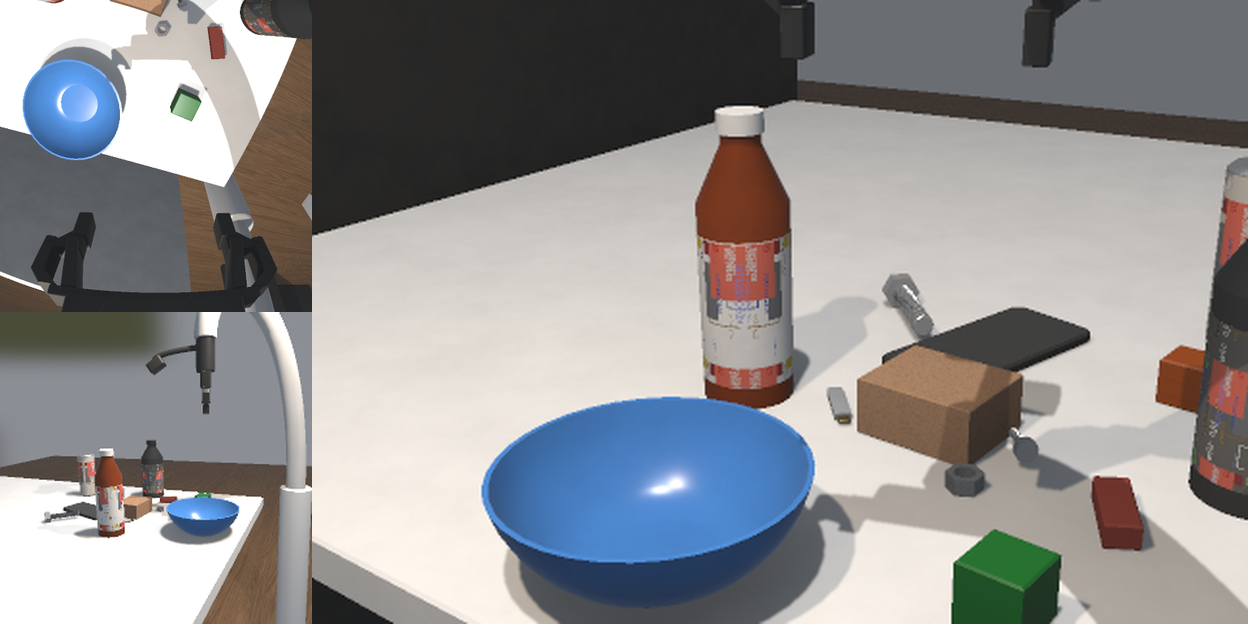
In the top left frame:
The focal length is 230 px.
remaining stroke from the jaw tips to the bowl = 25.2 cm
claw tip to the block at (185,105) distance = 22.5 cm
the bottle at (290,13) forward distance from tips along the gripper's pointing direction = 12.0 cm
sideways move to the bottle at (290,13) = right: 13.7 cm
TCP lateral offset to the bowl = left: 13.9 cm
